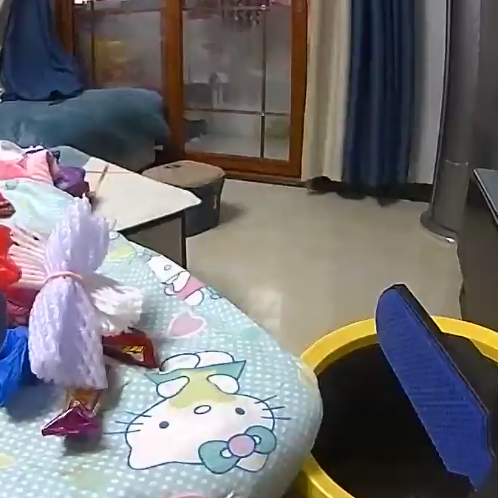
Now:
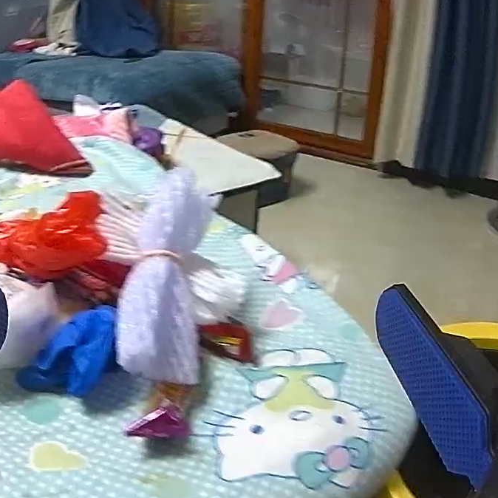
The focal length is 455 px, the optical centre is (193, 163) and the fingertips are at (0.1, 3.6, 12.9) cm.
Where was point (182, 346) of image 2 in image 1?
[88, 355]
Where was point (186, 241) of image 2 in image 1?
[87, 263]
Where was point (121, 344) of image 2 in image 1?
[32, 354]
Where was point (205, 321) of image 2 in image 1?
[109, 333]
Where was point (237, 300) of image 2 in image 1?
[137, 312]
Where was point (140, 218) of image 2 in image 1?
[45, 246]
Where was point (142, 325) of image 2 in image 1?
[47, 336]
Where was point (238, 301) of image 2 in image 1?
[138, 312]
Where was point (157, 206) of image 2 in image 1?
[58, 233]
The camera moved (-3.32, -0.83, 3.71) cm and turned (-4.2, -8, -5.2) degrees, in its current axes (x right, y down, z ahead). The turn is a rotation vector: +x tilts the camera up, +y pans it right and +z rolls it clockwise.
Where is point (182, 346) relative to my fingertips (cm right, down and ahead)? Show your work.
Same point in image 1: (88, 355)
Lens distortion: too large to triangulate
Estimated depth ≈ 25.0 cm
Right of the camera ≈ -0.6 cm
Down from the camera ≈ 10.7 cm
From the fingertips = (right, down, depth) - fingertips = (-0.6, 10.7, 25.0) - (0.1, 3.6, 12.9) = (-0.7, 7.1, 12.1) cm
Between the fingers? no
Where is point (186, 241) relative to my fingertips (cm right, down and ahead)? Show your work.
Same point in image 1: (87, 263)
Lens distortion: too large to triangulate
Estimated depth ≈ 29.6 cm
Right of the camera = (x - centre x) × depth / focal length = (186 - 193) × 29.6 / 455 = -0.5 cm
Down from the camera = (y - centre y) × depth / focal length = (241 - 163) × 29.6 / 455 = 5.1 cm
From the fingertips = (right, down, depth) - fingertips = (-0.5, 5.1, 29.6) - (0.1, 3.6, 12.9) = (-0.6, 1.5, 16.7) cm
Between the fingers? no
